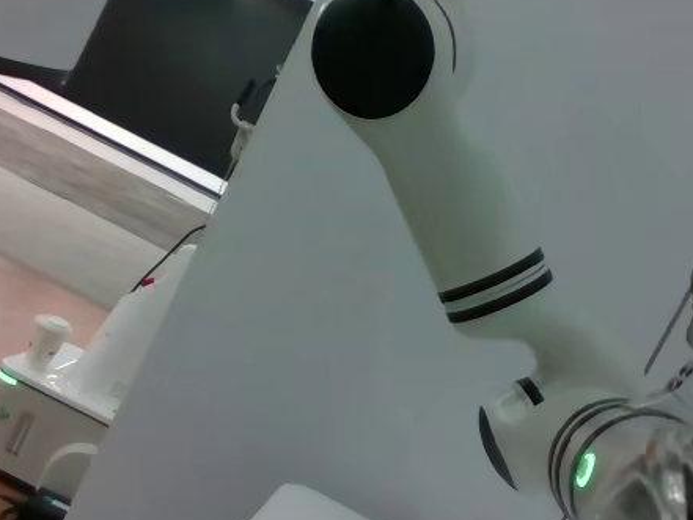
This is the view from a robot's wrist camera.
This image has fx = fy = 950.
Prompt: Looking at this photo, what's the depth of pixel (278, 362)?
Response: 78 cm.

Prompt: What's the range from the camera to pixel (101, 60)?
Response: 418 cm.

Prompt: I want to know how far pixel (35, 258) is from the camera.
Response: 350 cm.

